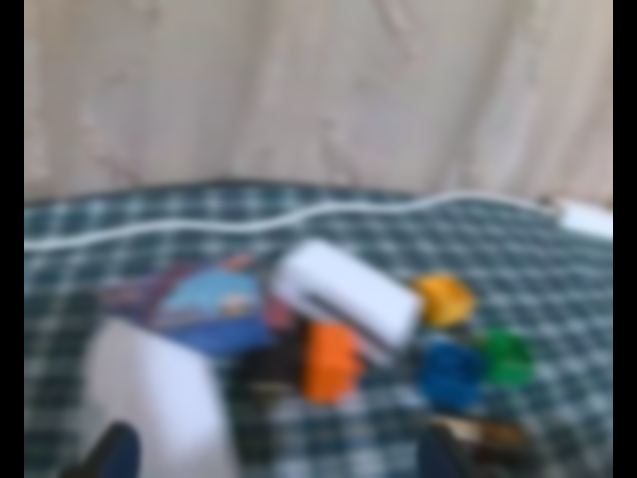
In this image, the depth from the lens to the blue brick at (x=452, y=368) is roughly 8.6 inches.
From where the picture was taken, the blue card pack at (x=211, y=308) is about 8.0 inches away.
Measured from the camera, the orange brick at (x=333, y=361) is 7.8 inches away.
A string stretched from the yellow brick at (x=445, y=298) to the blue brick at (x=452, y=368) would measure 2.5 inches.
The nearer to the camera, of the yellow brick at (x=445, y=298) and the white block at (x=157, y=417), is the white block.
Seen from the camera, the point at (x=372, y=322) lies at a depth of 8.9 inches.
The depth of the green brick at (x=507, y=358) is 9.0 inches.
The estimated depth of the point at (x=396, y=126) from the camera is 16.3 inches.
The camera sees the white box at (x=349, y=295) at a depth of 9.2 inches.
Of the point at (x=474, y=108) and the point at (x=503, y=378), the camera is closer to the point at (x=503, y=378).
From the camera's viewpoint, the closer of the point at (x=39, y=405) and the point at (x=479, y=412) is the point at (x=39, y=405).
